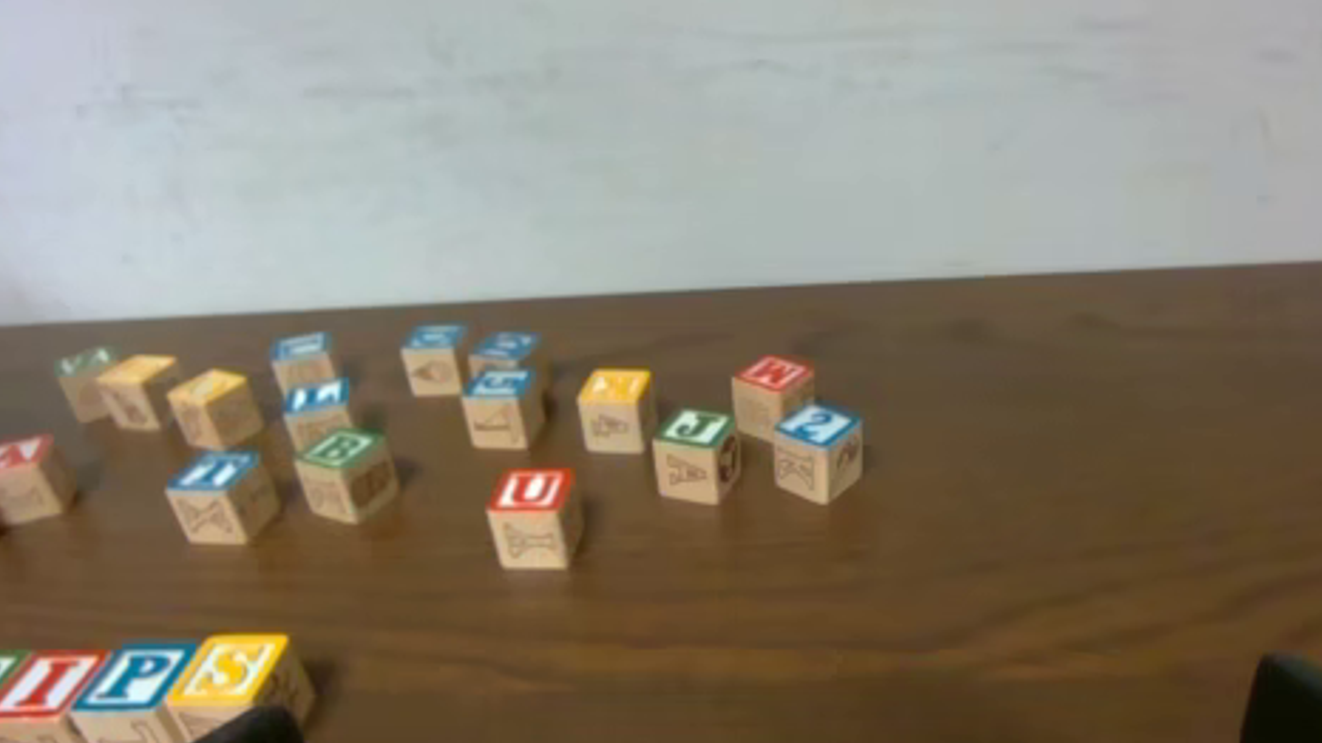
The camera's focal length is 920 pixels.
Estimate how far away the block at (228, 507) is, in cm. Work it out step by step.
True span ≈ 4.5 cm
Endpoints: (202, 455), (246, 544)
Apparent span = √((246 − 202)² + (544 − 455)²) = 99 px
Depth = focal length × true span ÷ apparent span = 920 × 4.5 ÷ 99 = 41.8 cm
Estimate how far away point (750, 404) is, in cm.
45.1
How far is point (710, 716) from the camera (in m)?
0.312
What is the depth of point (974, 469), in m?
0.425
